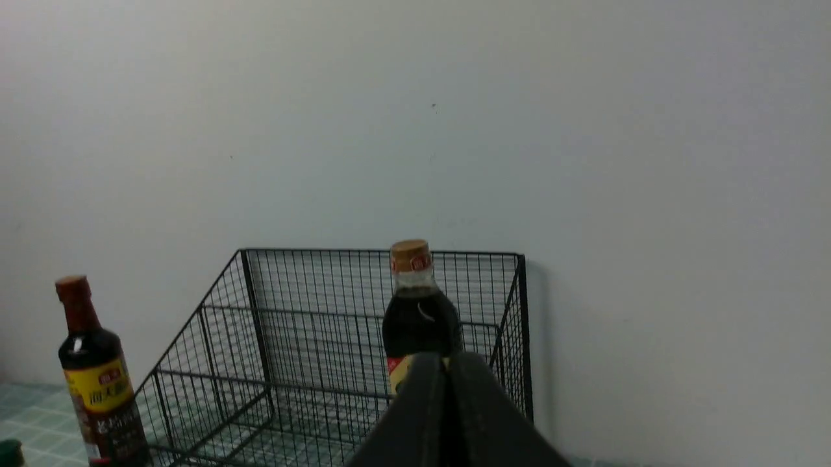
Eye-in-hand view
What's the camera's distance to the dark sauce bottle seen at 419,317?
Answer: 48.0 cm.
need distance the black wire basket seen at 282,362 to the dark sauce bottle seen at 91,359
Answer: 27.9 cm.
